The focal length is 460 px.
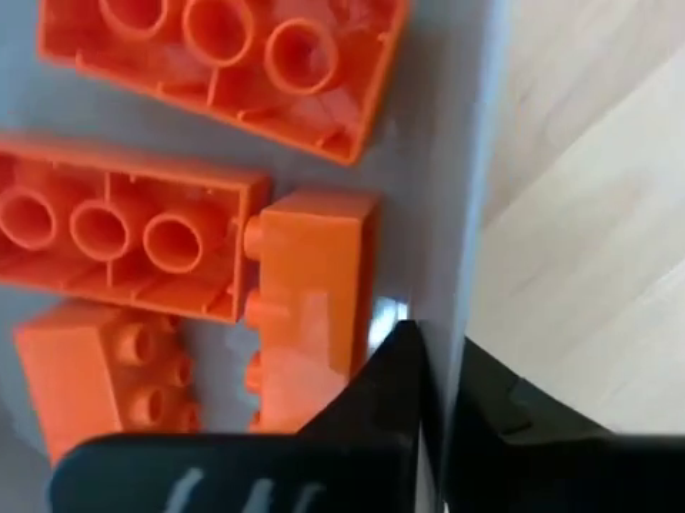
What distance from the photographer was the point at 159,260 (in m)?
0.105

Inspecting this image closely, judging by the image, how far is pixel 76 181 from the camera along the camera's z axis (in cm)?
11.1

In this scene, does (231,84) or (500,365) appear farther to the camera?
(231,84)

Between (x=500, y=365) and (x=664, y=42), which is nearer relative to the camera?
(x=500, y=365)

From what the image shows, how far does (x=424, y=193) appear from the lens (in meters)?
0.114

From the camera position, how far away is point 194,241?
0.112m

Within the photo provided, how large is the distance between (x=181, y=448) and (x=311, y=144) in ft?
0.229

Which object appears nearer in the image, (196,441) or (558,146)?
(196,441)

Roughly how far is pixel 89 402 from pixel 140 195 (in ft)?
0.166

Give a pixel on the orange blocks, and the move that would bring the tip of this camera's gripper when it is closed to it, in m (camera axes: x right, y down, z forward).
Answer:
(146,235), offset (-0.061, -0.024, -0.004)

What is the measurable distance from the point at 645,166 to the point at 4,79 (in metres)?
0.166

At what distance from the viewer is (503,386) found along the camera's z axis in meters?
0.068

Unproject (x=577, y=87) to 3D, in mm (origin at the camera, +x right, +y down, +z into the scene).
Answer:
(59, -43, 112)

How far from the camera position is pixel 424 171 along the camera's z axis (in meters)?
0.113

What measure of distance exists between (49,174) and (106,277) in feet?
0.088

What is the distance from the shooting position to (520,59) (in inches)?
4.37

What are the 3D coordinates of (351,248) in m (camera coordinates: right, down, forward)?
(0.002, -0.002, 0.095)

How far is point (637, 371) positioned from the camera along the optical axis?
13.6 centimetres
